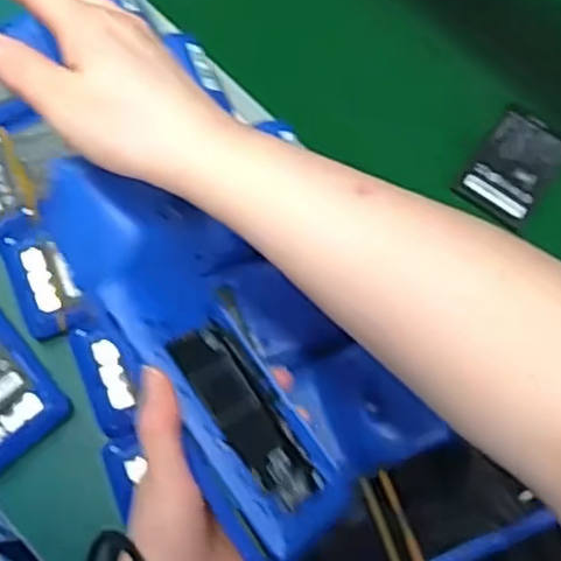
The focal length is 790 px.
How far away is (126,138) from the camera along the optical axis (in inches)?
12.68

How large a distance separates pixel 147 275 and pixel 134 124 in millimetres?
96

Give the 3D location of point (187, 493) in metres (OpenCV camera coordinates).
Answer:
(-0.045, 0.102, 0.375)

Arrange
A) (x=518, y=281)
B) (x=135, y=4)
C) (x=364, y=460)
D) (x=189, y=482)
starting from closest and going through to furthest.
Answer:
(x=518, y=281), (x=189, y=482), (x=364, y=460), (x=135, y=4)

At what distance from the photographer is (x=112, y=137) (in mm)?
322

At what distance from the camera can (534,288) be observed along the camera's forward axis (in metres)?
0.303

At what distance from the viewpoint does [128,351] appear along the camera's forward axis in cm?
38.8

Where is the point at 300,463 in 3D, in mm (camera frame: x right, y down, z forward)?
(10, 97, 421)

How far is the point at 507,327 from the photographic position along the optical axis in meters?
0.308

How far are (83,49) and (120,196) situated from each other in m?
0.084

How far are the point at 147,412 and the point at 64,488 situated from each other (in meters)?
0.200

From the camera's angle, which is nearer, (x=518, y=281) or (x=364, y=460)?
(x=518, y=281)

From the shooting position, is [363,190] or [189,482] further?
[189,482]

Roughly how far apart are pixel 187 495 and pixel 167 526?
0.017 meters

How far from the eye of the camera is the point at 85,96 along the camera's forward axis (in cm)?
32.1

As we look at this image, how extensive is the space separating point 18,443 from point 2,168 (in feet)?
0.650

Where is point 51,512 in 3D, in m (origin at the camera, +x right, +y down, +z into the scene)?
(-0.155, 0.157, 0.524)

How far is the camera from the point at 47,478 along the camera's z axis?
52.9cm

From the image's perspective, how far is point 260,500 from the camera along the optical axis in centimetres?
37.2

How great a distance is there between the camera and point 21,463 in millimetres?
524

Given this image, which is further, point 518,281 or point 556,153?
point 556,153

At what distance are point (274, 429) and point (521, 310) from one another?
168mm

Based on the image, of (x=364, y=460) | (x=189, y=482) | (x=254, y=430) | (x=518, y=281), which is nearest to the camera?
(x=518, y=281)
